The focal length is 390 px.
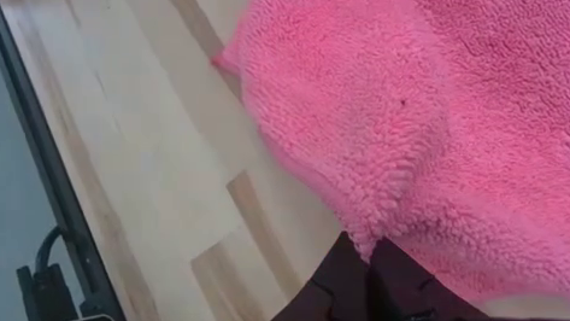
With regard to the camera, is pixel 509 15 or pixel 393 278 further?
pixel 509 15

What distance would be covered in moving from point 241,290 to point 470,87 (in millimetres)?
159

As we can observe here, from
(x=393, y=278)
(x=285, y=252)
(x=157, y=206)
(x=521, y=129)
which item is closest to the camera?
(x=393, y=278)

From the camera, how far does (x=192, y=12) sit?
0.265 metres

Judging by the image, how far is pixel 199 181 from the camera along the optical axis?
237 mm

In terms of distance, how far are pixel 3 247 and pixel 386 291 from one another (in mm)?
309

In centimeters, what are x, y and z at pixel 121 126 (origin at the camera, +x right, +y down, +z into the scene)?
(-10.8, -2.2, 26.8)

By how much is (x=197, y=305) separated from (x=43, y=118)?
18.3cm

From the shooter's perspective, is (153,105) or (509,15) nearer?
(509,15)

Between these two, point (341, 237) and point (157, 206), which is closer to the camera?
point (341, 237)

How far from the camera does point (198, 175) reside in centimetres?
23.8

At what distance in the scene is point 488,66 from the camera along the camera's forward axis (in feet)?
0.611

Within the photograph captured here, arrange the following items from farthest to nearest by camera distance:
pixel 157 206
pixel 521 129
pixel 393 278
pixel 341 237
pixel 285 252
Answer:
pixel 157 206
pixel 285 252
pixel 521 129
pixel 341 237
pixel 393 278

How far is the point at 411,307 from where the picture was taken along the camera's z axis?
6.1 cm

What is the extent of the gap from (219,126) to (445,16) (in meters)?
0.139

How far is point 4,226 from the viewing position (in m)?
0.290

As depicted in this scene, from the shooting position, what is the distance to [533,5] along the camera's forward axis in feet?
0.599

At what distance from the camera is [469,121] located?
0.577 feet

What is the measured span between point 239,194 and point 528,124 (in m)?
0.153

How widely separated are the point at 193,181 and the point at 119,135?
6.7 centimetres

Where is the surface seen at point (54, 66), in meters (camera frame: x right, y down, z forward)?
(-0.169, -0.068, 0.303)

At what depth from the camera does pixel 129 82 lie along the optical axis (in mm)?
273

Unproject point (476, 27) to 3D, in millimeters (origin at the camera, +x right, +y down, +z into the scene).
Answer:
(96, -67, 191)
